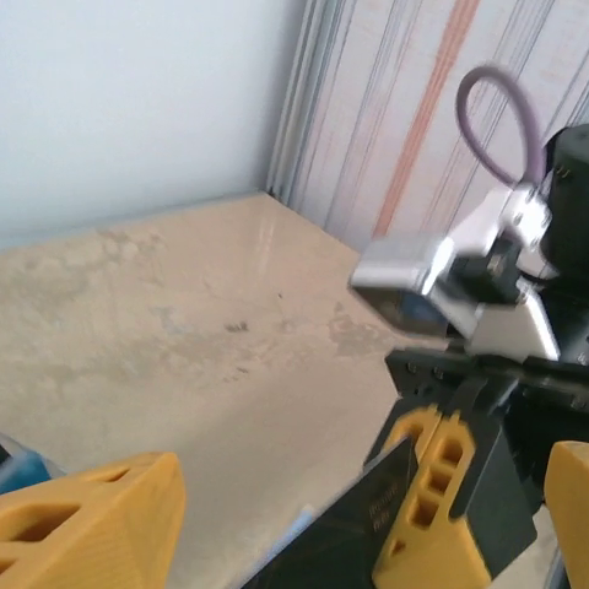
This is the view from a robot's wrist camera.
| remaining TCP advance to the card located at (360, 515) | 42 millimeters |
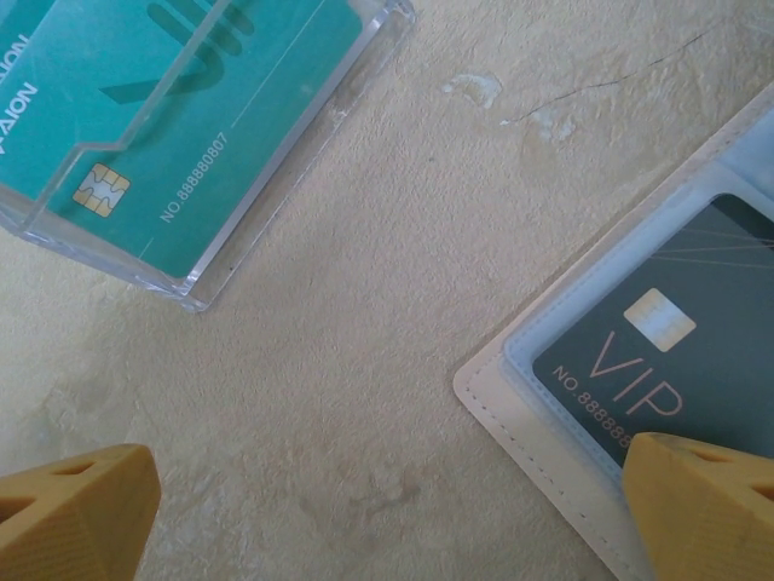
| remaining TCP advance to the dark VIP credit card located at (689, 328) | 15 millimeters |
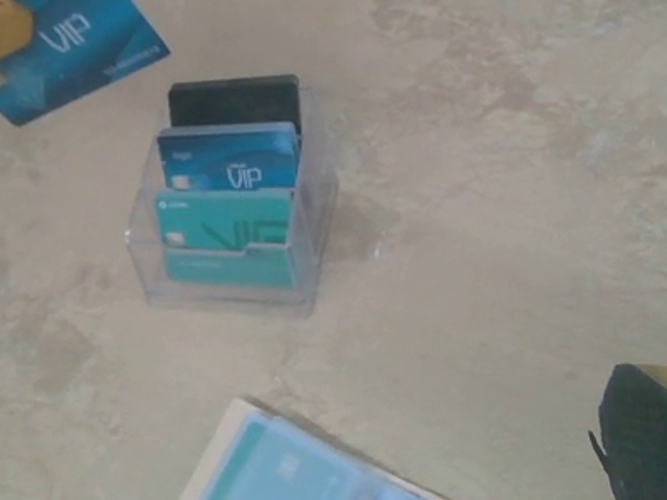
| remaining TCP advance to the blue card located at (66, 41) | 193 millimeters |
